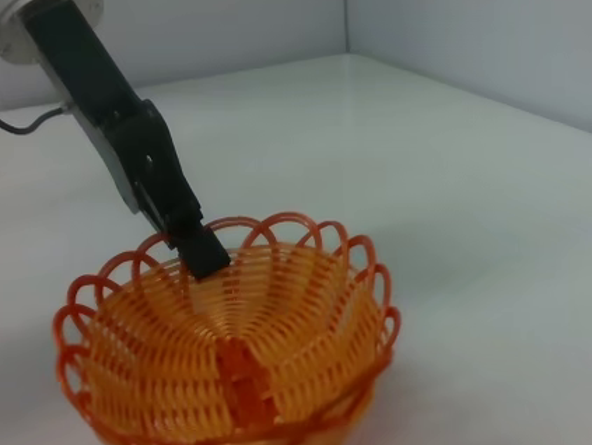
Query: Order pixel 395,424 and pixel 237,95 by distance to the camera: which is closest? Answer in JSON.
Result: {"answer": "pixel 395,424"}
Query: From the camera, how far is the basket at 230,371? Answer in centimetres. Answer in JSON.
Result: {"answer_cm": 37.8}
